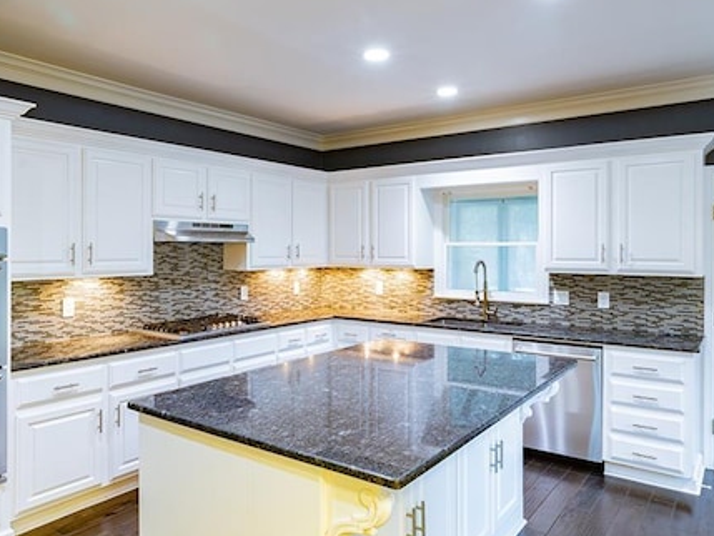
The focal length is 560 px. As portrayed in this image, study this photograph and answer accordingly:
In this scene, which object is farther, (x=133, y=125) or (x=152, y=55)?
(x=133, y=125)

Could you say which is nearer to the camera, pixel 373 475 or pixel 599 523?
pixel 373 475

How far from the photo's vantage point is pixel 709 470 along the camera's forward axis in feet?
13.7

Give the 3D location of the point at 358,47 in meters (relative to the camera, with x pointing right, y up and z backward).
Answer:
(0.00, 1.30, -3.25)

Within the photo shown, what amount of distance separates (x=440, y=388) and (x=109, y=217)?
2.44m

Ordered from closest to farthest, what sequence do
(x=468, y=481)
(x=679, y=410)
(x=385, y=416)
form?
(x=385, y=416) → (x=468, y=481) → (x=679, y=410)

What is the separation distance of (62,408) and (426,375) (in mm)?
2032

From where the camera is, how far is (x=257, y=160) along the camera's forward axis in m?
4.74

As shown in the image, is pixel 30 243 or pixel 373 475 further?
pixel 30 243

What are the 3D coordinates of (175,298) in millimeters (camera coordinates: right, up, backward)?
(-1462, -245, -4397)

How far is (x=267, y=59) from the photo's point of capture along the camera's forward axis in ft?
11.1

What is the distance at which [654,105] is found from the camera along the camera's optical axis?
167 inches

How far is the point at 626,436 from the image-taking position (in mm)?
3947

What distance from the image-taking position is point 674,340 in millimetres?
4015

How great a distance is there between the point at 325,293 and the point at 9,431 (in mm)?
3574

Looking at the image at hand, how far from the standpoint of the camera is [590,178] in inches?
166

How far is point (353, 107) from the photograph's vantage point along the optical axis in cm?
466

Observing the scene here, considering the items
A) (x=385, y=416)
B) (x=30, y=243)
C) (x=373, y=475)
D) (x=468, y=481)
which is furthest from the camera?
(x=30, y=243)

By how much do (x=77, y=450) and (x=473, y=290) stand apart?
3.45m

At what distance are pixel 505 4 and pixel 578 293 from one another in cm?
260

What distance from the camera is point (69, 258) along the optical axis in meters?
3.34

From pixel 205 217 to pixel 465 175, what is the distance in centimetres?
217

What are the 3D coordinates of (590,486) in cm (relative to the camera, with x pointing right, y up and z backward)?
(149, -141, -381)
